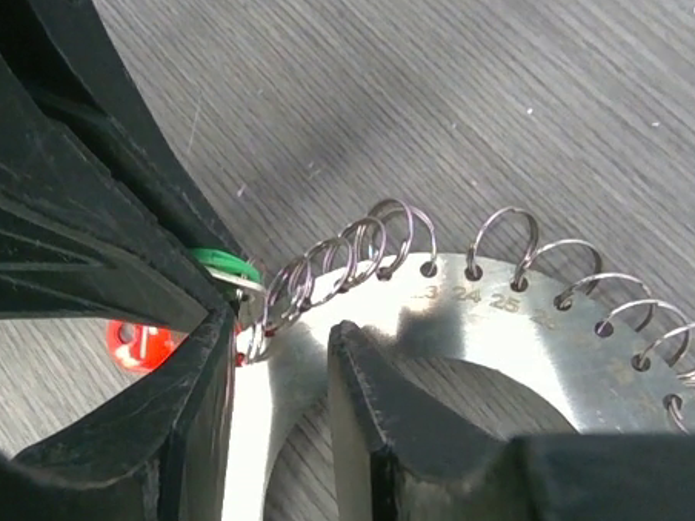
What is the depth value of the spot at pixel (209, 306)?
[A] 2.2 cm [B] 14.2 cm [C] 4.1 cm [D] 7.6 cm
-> B
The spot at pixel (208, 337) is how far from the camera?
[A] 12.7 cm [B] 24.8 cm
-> A
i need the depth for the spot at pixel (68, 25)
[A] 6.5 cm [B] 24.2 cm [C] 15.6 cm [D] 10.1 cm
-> D
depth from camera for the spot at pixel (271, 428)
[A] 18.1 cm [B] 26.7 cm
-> A
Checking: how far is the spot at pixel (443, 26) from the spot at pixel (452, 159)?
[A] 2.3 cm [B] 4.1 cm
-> B
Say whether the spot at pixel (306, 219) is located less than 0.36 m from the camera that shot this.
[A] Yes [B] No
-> A
